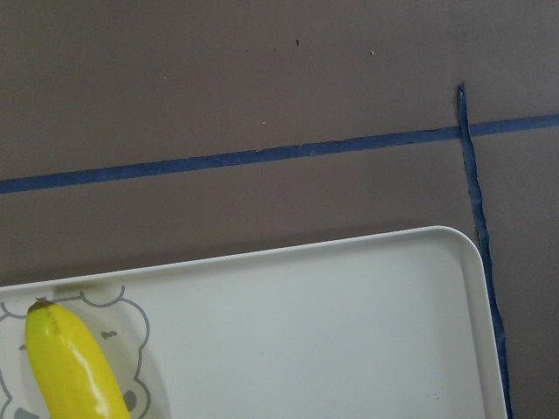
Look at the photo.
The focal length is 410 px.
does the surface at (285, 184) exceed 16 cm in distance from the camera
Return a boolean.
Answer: true
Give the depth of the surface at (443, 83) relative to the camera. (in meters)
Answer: 0.327 m
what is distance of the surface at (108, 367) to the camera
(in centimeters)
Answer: 27.5 cm
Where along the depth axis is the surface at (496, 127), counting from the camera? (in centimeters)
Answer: 32.9 cm
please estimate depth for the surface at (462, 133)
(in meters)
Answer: 0.326 m
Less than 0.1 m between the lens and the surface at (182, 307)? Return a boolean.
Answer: false
